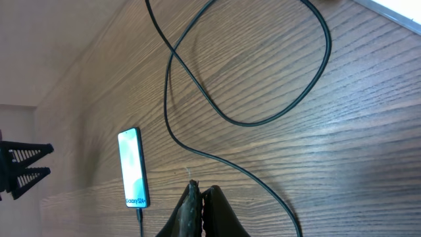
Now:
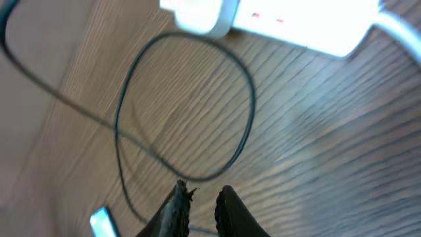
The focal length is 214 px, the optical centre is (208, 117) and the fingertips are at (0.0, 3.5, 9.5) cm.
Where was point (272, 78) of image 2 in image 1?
[352, 47]
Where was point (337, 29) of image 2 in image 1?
out of view
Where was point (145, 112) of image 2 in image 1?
[207, 51]
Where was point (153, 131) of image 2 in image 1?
[209, 70]
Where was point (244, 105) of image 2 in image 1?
[313, 66]
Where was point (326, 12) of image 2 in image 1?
out of view
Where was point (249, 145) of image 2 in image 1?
[304, 103]
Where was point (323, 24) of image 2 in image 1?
out of view
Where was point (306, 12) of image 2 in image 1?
out of view
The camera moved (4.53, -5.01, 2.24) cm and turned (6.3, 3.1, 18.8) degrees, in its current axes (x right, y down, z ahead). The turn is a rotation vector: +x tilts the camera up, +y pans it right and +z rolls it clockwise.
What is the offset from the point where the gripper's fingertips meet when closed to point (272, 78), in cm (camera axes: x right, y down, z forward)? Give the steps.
Same point in image 1: (352, 47)
Lens distortion: small
Without the rotation = (352, 47) rotated by (-6.3, -3.1, -18.8) degrees = (307, 36)
Disparity in y = 36 - 78 = -42 px
Pixels from centre = 36 - 117 = -81 px
Depth = (focal length · move down - pixels from centre · move ahead) / disparity = (214 · (-5.01) - (-81) · 2.24) / (-42) = (-1072.14 - (-181.44)) / (-42) = -890.7 / (-42) = 21.2 cm
Right of the camera = (x - centre x) · depth / focal length = (272 - 208) · 21.2 / 214 = 6.3 cm
Down from the camera = (y - centre y) · depth / focal length = (78 - 117) · 21.2 / 214 = -3.9 cm
Offset = (right, down, depth) - fingertips = (6.3, -3.9, 21.2) - (0.0, 3.5, 9.5) = (6.3, -7.4, 11.7) cm
Between the fingers? no
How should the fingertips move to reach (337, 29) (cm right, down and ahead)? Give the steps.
Same point in image 1: out of view, so can't triangulate
Depth by eye ≈ 15.4 cm
Right of the camera = (x - centre x) · depth / focal length = (337 - 208) · 15.4 / 214 = 9.3 cm
Down from the camera = (y - centre y) · depth / focal length = (29 - 117) · 15.4 / 214 = -6.3 cm
Offset = (right, down, depth) - fingertips = (9.3, -6.3, 15.4) - (0.0, 3.5, 9.5) = (9.3, -9.8, 5.9) cm
Between the fingers? no
